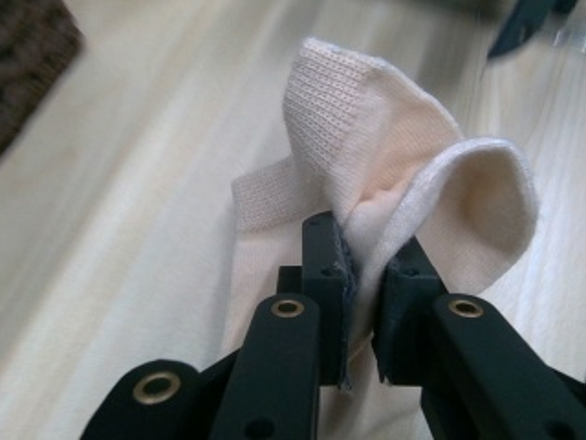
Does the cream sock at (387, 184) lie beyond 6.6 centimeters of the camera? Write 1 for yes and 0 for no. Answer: 1
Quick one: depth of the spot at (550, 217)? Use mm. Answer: 138 millimeters
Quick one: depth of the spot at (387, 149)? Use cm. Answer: 9.1 centimeters
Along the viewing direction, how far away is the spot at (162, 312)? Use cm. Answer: 13.5 centimeters
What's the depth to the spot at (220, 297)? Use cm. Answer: 13.5 centimeters
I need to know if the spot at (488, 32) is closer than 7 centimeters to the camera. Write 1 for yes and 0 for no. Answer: 0
